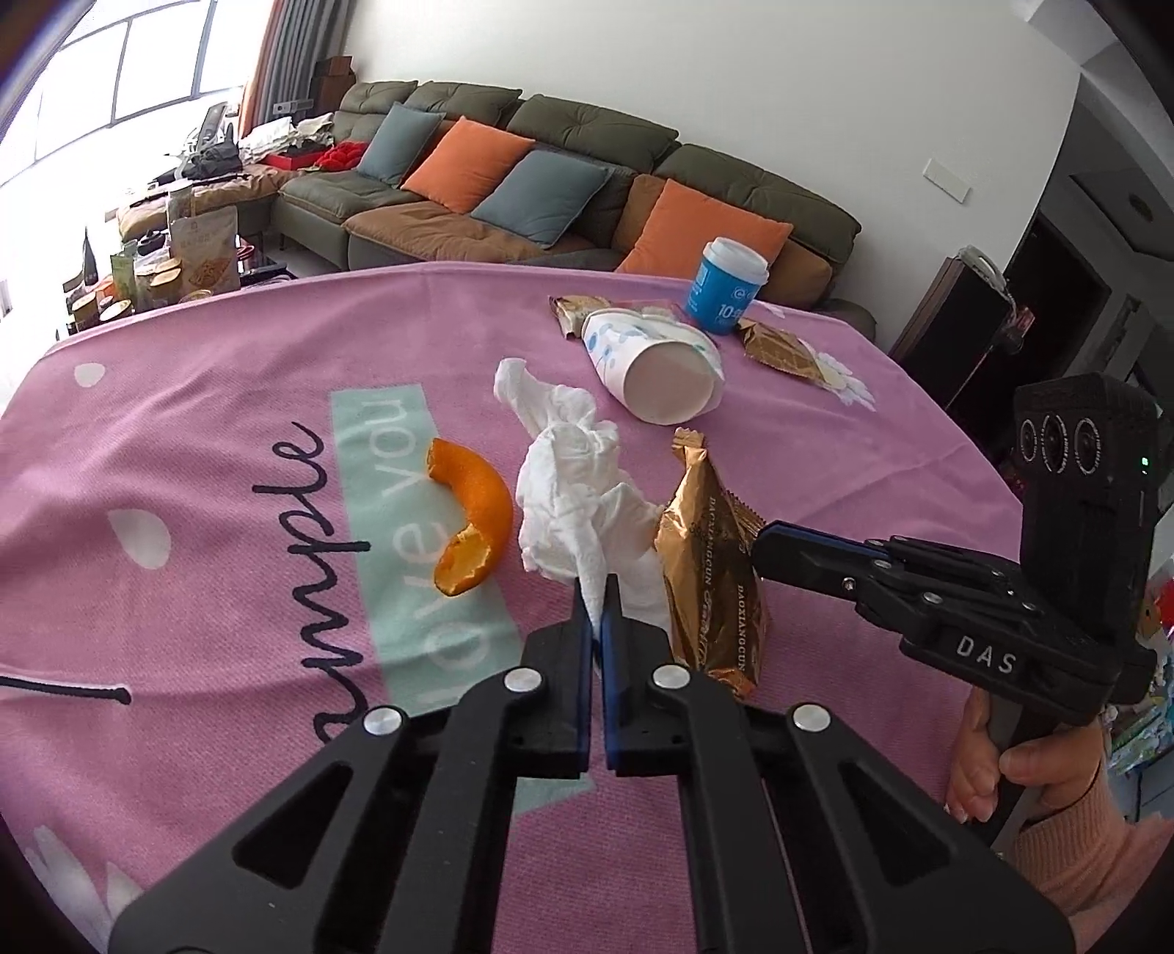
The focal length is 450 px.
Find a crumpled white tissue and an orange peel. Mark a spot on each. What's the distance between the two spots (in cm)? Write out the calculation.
Crumpled white tissue: pixel (580, 478), depth ~ 13.2 cm
Orange peel: pixel (470, 529), depth ~ 13.7 cm
Gap in the image plane ~ 3.8 cm
Depth gap = 13.7 - 13.2 = 0.5 cm
Distance = sqrt(gap in the image plane**2 + depth gap**2) = sqrt(3.8**2 + 0.5**2) = 3.8 cm
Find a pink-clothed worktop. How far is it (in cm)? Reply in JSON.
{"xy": [221, 412], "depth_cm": 15.1}
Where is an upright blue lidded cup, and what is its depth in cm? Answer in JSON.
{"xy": [723, 287], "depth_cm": 31.5}
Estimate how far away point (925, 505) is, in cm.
27.3
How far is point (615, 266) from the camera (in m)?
1.22
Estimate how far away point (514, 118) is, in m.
1.31
